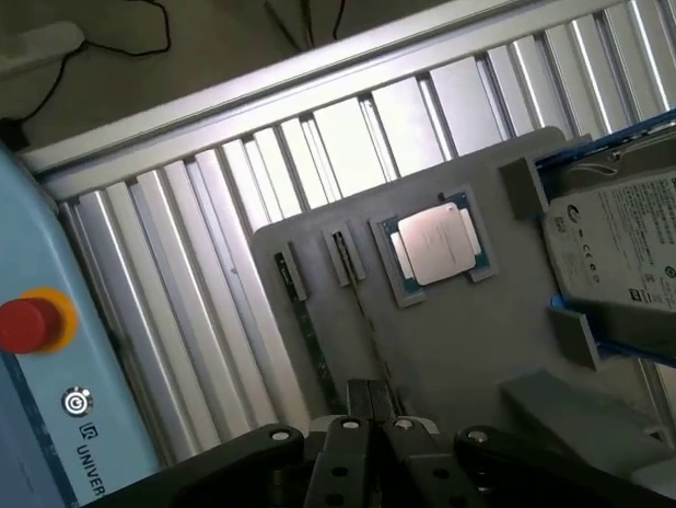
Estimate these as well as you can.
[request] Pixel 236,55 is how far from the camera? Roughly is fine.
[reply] 112 centimetres.
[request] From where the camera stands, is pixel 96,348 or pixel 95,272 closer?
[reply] Pixel 96,348.
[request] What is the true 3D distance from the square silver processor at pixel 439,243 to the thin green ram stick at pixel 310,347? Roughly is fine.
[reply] 10 centimetres.
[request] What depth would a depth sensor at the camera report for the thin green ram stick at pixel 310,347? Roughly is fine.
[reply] 27 centimetres.
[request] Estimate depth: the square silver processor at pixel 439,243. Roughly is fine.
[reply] 26 centimetres.
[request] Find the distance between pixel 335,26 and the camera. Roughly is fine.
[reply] 107 centimetres.
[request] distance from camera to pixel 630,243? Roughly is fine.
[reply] 19 centimetres.
